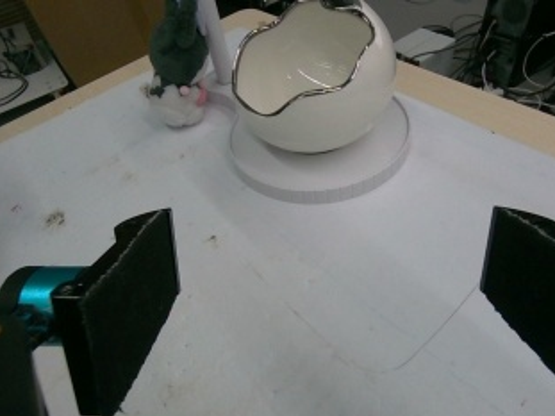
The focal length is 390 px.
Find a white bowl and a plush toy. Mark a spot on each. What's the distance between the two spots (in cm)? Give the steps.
White bowl: pixel (316, 61), depth ≈ 35.6 cm
Plush toy: pixel (177, 93), depth ≈ 38.4 cm
Difference in the image plane ≈ 13.7 cm
Depth difference = 38.4 − 35.6 = 2.8 cm
Distance = √(difference in the image plane² + depth difference²) = √(13.7² + 2.8²) = 14.0 cm
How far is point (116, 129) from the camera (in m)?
0.432
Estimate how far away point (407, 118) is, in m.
0.353
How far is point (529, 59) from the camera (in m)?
1.394
